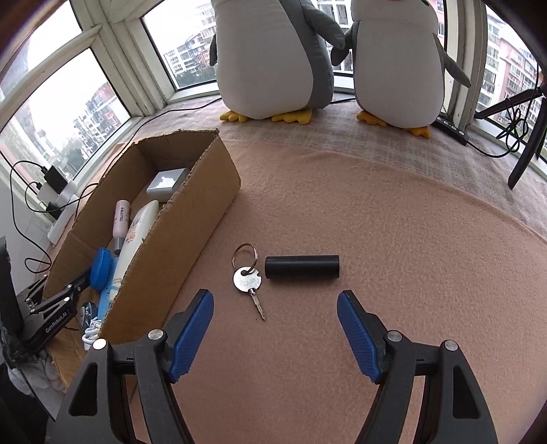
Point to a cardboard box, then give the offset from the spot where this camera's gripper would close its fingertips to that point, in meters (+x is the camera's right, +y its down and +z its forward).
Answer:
(191, 219), offset (-0.063, -0.050, 0.021)

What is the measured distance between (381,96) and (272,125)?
0.15 meters

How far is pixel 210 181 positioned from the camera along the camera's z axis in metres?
0.16

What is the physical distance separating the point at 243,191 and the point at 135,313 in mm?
149

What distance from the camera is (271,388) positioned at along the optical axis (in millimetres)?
116

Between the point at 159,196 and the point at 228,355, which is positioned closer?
the point at 228,355

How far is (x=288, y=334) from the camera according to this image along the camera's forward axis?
133 mm

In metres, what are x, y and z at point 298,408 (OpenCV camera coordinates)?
(0.016, 0.114, 0.105)

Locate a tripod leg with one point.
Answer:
[527, 150]

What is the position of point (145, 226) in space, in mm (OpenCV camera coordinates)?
(-121, -10, 172)

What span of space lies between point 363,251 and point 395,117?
7.33 inches

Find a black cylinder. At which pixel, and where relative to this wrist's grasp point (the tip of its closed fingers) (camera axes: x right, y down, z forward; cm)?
(303, 267), offset (1.8, -1.6, 1.3)

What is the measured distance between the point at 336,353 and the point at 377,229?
0.329 ft

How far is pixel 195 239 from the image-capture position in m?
0.16

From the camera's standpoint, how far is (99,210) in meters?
0.20

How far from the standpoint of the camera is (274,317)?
0.14 m

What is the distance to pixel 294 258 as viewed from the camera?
0.480 ft

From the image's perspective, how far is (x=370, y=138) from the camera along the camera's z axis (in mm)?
215

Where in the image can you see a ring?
[256,253]

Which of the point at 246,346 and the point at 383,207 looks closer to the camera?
the point at 246,346

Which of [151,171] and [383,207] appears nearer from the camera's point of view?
[383,207]
